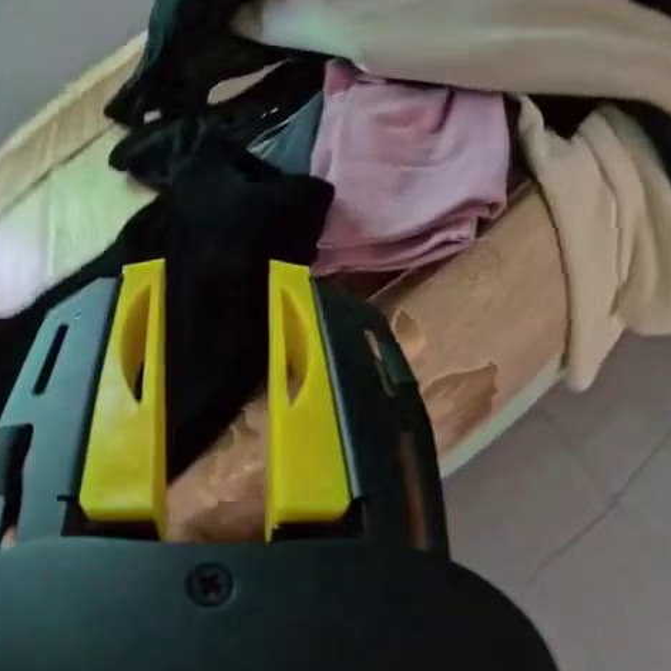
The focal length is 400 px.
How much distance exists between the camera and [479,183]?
25.0 cm

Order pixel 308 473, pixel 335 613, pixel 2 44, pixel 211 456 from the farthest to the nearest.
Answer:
1. pixel 2 44
2. pixel 211 456
3. pixel 308 473
4. pixel 335 613

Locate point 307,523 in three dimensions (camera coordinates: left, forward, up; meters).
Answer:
(0.004, 0.067, -0.033)

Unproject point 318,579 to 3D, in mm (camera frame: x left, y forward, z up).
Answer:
(1, 51, -34)

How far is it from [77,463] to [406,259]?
0.253 meters

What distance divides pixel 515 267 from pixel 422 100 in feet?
0.553

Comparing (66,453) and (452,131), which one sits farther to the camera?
(452,131)

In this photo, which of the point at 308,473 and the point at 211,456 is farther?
the point at 211,456

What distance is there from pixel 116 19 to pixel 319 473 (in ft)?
8.632

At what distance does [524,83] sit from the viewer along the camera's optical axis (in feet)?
0.914

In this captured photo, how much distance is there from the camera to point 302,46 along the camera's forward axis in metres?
0.392

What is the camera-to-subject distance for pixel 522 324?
1.143ft

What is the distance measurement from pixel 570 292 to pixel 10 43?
107.65 inches

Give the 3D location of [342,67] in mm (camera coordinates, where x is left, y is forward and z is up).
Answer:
(-22, 372, 280)

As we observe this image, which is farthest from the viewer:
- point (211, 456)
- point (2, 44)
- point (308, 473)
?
point (2, 44)

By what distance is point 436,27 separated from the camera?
0.929ft

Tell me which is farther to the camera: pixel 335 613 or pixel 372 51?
pixel 372 51

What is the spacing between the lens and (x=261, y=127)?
18.77 inches

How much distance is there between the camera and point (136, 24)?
1.651m

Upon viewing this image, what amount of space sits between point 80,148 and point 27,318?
60.0 centimetres

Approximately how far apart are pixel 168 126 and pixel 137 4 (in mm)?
2002

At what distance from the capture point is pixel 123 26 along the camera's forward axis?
162.3 cm

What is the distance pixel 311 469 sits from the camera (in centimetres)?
7.2
